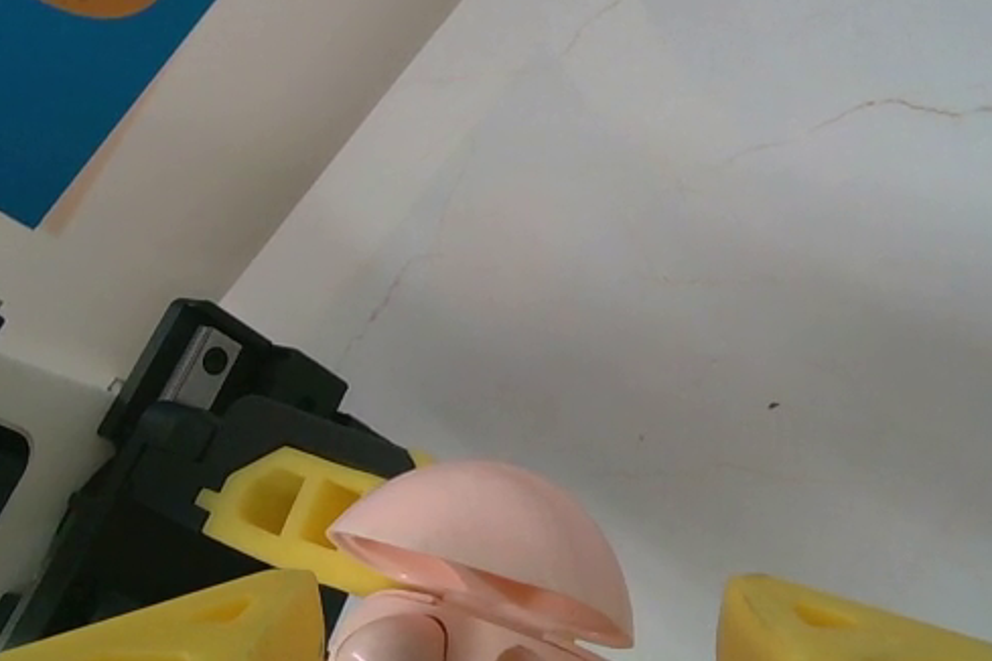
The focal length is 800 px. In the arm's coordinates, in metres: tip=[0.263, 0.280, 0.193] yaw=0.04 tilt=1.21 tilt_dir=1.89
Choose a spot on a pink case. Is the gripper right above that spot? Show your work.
Pink case: pixel (502, 556)
Where the gripper would land: (534, 616)
Error right in the image ≈ -0.001 m
Error up in the image ≈ 0.006 m
Image right, in the arm's axes = (cos(yaw), sin(yaw)) = (cos(0.04), sin(0.04)) = (0.999, 0.040)
Image up, in the arm's axes = (-sin(yaw), cos(yaw)) = (-0.040, 0.999)
Move = error right * image right + error up * image up = -0.001 * (0.999, 0.040) + 0.006 * (-0.040, 0.999) = (-0.001, 0.006) m
New position = tip + move = (0.263, 0.280) + (-0.001, 0.006) = (0.262, 0.286) m
Length of the move = sqrt((-0.001)^2 + 0.006^2) = 0.006 m
Lined up (within 0.02 m)? 0.006 < 0.02, so yes
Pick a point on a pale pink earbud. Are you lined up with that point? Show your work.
Pale pink earbud: pixel (394, 657)
Where the gripper would land: (534, 616)
Error right in the image ≈ -0.018 m
Error up in the image ≈ -0.003 m
Image right, in the arm's axes = (cos(yaw), sin(yaw)) = (cos(0.04), sin(0.04)) = (0.999, 0.040)
Image up, in the arm's axes = (-sin(yaw), cos(yaw)) = (-0.040, 0.999)
Move = error right * image right + error up * image up = -0.018 * (0.999, 0.040) + (-0.003) * (-0.040, 0.999) = (-0.018, -0.004) m
New position = tip + move = (0.263, 0.280) + (-0.018, -0.004) = (0.245, 0.276) m
Length of the move = sqrt((-0.018)^2 + (-0.004)^2) = 0.018 m
Lined up (within 0.02 m)? 0.018 < 0.02, so yes
